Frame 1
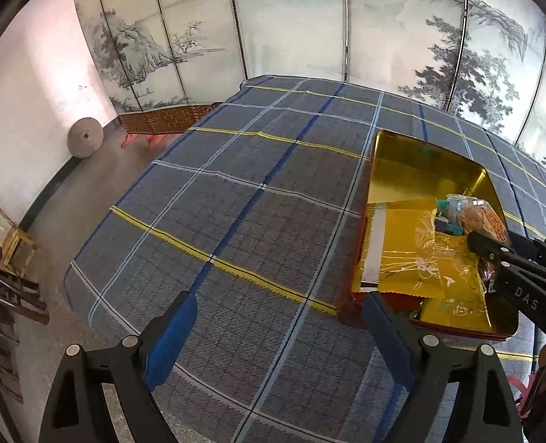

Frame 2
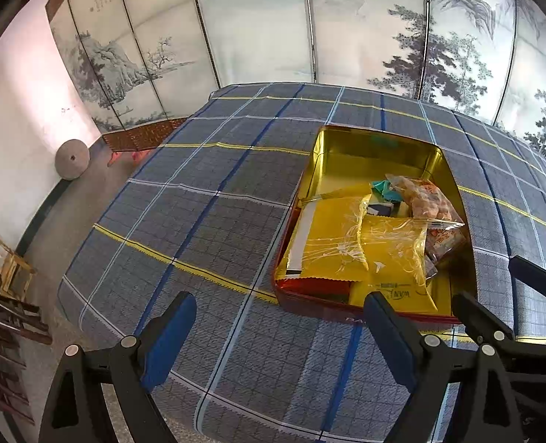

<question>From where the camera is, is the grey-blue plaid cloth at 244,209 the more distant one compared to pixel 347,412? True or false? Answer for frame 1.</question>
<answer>true</answer>
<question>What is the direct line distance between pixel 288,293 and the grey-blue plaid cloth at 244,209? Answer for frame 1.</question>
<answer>~4.3 inches</answer>
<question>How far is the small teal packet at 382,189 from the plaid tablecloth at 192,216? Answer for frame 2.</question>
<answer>Somewhere around 8.9 inches.</answer>
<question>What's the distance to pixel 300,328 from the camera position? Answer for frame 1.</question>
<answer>Maybe 6.7 inches.</answer>
